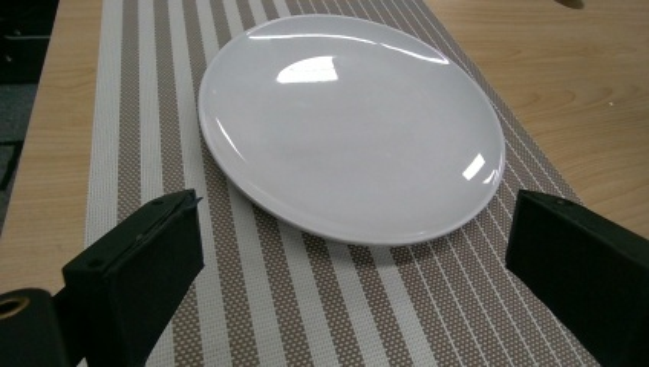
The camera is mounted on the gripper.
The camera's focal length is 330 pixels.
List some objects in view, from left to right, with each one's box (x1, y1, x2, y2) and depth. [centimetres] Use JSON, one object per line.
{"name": "striped placemat", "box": [86, 0, 595, 365], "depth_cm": 16.1}
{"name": "white oval plate", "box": [199, 15, 505, 245], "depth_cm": 22.8}

